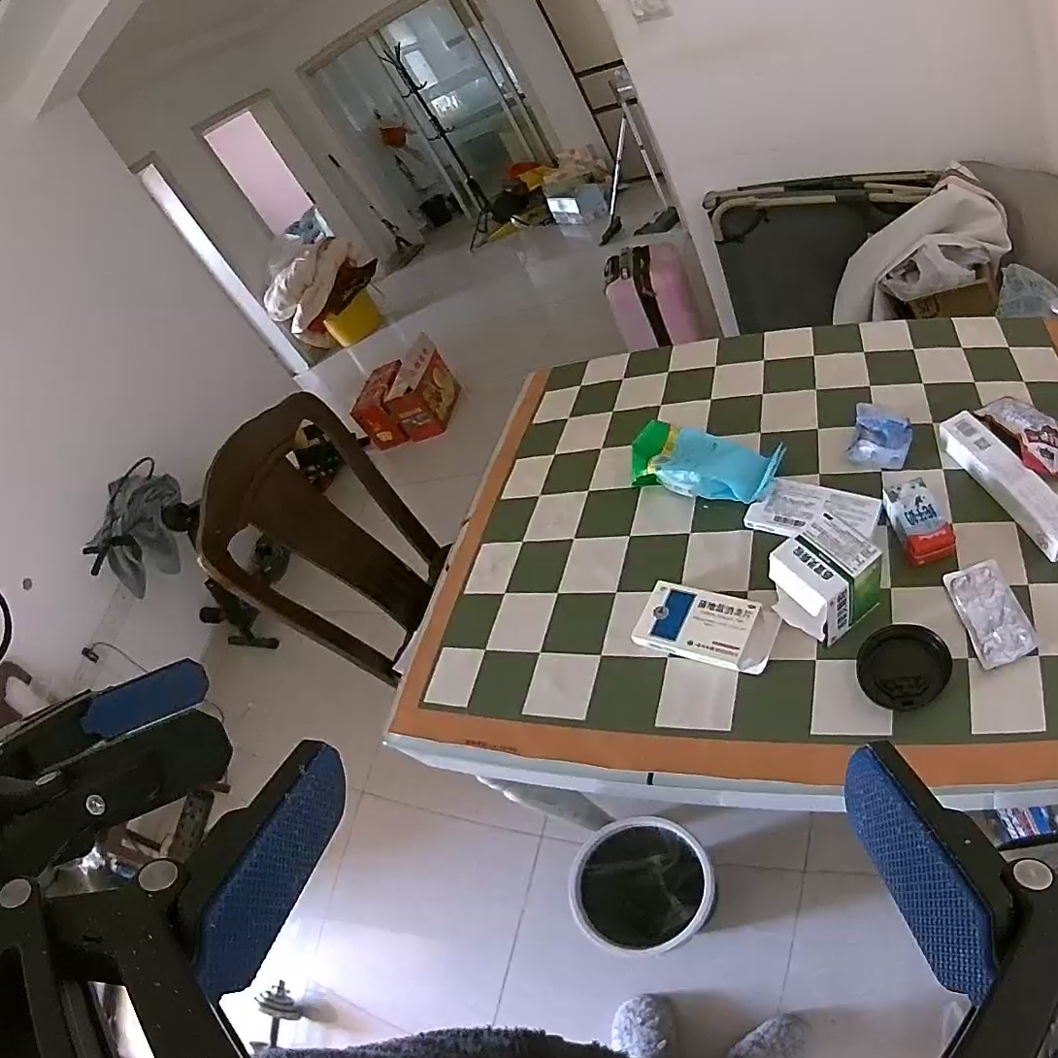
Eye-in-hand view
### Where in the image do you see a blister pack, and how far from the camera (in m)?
column 990, row 615, 0.480 m

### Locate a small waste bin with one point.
column 644, row 885

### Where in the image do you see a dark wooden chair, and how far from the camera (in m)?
column 309, row 516, 1.045 m

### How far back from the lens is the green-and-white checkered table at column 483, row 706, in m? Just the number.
0.644

